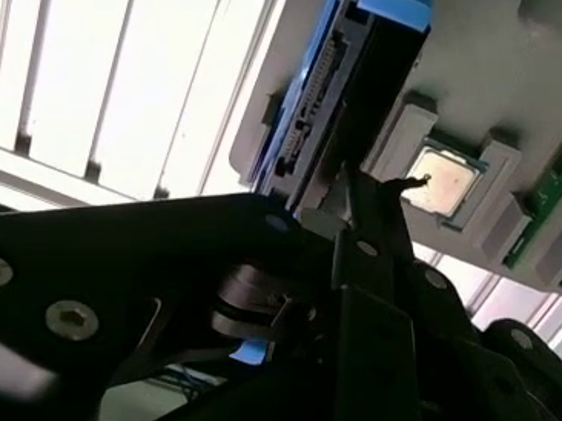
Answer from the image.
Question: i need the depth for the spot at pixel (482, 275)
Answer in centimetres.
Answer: around 35.6 cm

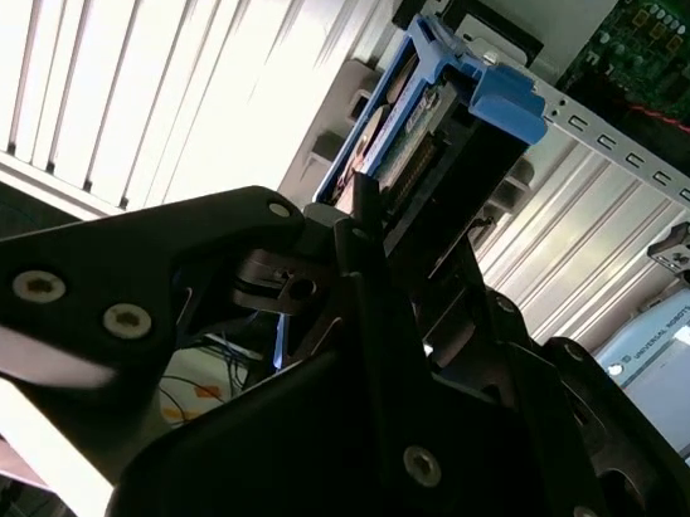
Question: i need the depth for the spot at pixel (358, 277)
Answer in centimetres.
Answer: around 9.9 cm

